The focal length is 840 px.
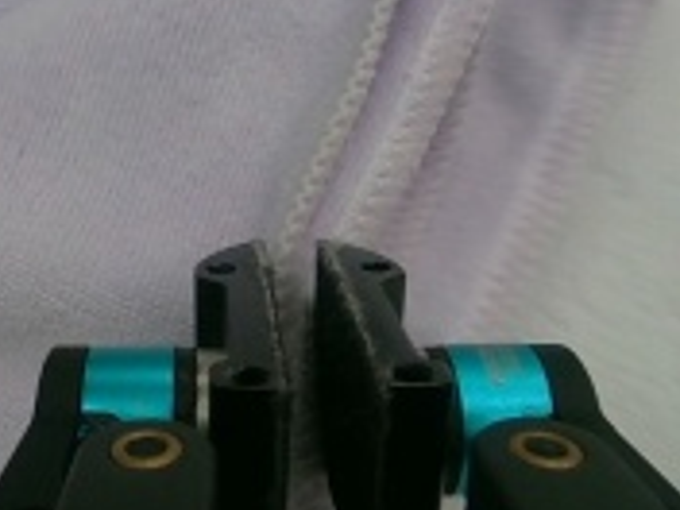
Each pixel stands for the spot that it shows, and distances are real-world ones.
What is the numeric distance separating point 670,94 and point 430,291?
0.235ft

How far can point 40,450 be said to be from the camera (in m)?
0.072

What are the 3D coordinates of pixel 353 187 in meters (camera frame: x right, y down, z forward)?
(0.002, -0.011, 0.135)

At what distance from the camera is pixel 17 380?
0.115m

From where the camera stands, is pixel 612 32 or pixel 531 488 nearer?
pixel 531 488

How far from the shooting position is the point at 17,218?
129 mm

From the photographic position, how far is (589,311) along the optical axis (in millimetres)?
144

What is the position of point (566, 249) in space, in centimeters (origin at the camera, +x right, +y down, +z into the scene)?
(3.7, -0.1, 15.0)

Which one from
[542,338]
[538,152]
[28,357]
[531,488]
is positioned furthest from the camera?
[538,152]

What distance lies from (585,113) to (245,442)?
113 mm

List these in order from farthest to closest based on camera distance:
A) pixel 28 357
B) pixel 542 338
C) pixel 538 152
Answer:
pixel 538 152, pixel 542 338, pixel 28 357

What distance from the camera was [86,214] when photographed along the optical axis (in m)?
0.132

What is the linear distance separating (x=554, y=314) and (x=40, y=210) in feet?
0.279

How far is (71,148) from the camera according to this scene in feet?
0.457

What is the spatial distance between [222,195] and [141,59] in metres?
0.031

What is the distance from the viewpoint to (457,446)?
3.19 inches

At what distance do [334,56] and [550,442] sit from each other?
9.0 cm

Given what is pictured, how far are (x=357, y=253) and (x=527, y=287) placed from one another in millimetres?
52

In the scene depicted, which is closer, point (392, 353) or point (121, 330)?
point (392, 353)

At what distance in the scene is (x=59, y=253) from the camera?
0.126m

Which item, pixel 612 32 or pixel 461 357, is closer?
pixel 461 357

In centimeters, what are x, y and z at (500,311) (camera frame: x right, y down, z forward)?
(2.4, 0.9, 13.7)

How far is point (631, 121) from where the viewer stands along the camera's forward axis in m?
0.167
